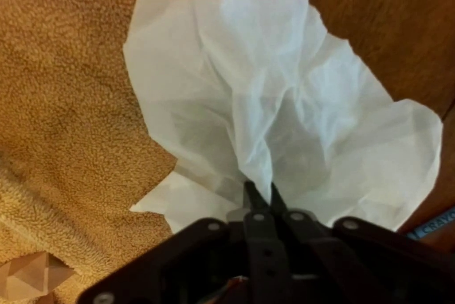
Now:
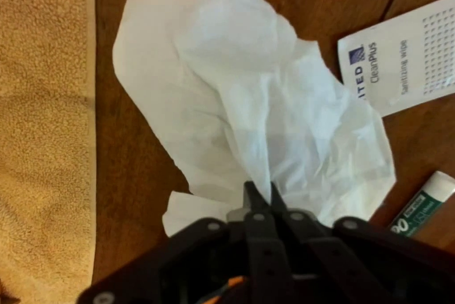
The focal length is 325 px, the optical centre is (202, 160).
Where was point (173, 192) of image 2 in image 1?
hidden
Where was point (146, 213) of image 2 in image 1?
hidden
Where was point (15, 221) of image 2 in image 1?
[96, 251]
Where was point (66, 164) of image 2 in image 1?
[151, 187]
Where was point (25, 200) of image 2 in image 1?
[105, 229]
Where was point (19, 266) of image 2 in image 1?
hidden
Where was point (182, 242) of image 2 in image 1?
on the gripper
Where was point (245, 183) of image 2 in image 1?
moved
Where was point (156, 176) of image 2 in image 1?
hidden
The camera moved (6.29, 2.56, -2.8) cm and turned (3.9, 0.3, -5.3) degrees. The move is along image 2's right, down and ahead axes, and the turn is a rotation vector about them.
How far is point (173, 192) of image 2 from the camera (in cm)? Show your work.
Match in image 1: hidden, so can't triangulate
Depth by eye ≈ 18.7 cm
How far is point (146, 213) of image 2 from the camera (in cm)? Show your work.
Match in image 1: hidden, so can't triangulate
Depth by eye ≈ 27.0 cm
